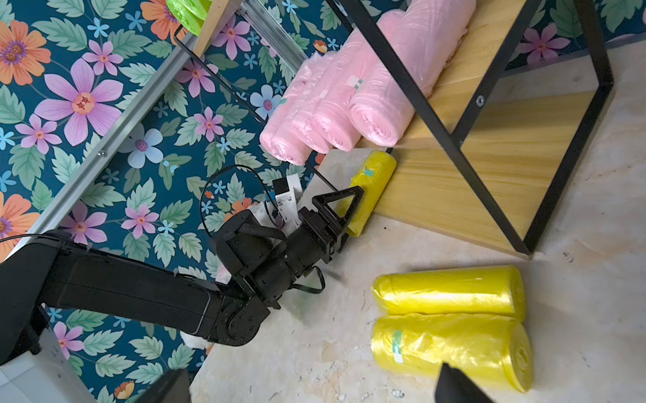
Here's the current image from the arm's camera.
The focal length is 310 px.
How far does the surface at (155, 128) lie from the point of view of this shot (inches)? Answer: 24.6
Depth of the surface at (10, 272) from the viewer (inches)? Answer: 9.8
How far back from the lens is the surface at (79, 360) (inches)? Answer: 22.8
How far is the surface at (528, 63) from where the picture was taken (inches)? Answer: 19.4
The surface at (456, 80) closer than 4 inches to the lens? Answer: nope
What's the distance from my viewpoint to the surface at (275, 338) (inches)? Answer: 20.5
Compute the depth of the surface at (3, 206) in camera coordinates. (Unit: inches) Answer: 19.8
